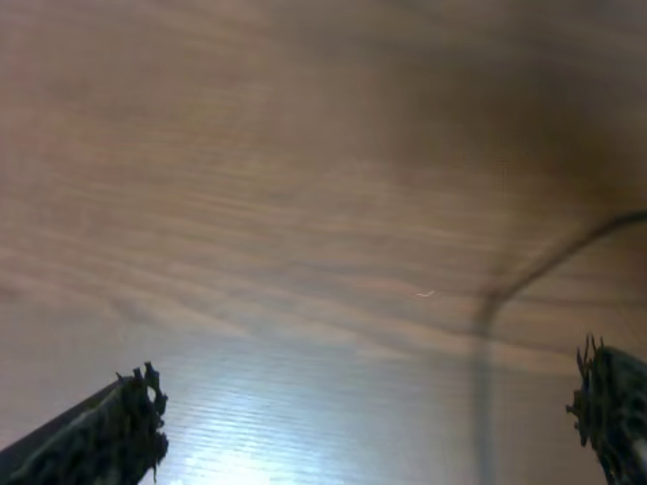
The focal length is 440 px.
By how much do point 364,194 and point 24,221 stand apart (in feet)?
0.765

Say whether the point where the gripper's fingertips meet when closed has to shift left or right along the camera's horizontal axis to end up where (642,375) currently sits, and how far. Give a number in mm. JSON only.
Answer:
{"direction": "right", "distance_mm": 50}

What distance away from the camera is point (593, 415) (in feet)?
0.281

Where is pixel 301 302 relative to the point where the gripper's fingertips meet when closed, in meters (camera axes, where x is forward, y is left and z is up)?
(0.200, 0.020, -0.006)

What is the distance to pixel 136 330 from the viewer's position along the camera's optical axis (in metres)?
0.302

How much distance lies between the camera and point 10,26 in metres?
0.318

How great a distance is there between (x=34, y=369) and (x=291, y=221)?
7.87 inches

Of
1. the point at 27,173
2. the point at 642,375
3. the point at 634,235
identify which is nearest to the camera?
the point at 642,375

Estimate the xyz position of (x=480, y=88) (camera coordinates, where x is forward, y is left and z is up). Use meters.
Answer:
(0.294, -0.109, 0.107)

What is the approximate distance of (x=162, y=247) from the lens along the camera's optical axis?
0.303 meters

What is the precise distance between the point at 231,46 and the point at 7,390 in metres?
0.278

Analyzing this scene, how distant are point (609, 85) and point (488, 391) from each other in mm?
226

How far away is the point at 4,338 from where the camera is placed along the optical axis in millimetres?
308

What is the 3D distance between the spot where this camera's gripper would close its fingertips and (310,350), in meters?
0.203

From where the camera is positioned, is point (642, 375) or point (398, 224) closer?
point (642, 375)

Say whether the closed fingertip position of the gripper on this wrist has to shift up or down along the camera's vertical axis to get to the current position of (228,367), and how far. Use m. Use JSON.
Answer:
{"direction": "down", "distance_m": 0.049}

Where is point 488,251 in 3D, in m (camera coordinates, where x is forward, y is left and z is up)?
(0.289, -0.112, -0.006)

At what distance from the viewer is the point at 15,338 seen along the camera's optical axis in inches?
12.11

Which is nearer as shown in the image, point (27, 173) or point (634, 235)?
point (634, 235)

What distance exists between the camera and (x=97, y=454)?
0.249 feet

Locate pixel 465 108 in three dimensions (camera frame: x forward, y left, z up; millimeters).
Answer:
(294, -98, 92)

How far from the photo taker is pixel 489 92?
0.963ft

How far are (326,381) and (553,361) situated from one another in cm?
15.2

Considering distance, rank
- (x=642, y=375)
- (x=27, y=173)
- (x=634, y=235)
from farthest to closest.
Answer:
(x=27, y=173) → (x=634, y=235) → (x=642, y=375)

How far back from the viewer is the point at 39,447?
0.226ft

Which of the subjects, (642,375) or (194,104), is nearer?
(642,375)

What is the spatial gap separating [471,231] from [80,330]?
0.893ft
